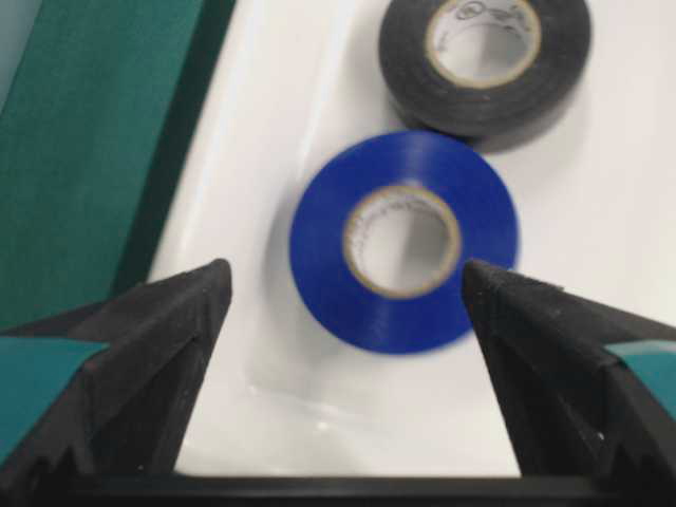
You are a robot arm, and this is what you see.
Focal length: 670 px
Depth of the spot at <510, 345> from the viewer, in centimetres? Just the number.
13.6
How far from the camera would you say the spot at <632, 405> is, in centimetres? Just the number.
8.6
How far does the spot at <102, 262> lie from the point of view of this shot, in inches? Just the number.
10.0
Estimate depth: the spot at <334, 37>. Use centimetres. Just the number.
24.9
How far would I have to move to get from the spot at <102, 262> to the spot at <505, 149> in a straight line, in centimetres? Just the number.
15.2
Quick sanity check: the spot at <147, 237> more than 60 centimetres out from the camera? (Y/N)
N.
